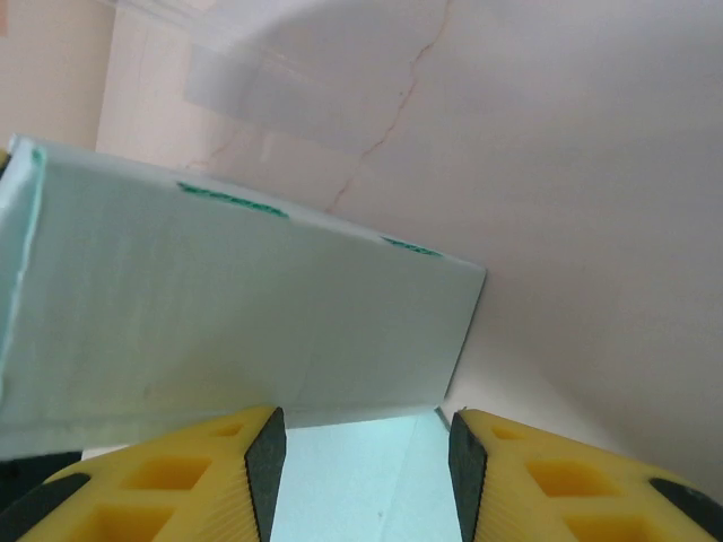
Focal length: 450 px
**Quick one: the flat blue panel near (226, 306) nearer the lens than pixel (468, 78)?**
Yes.

**Is pixel (311, 477) less than 9 cm from the camera?**
No.

**Let me know the depth of pixel (311, 488).**
Along the camera's viewing axis, pixel (311, 488) is 16.9 cm out.

**depth of pixel (253, 367)**
The camera is separated from pixel (253, 367) by 8.5 cm.

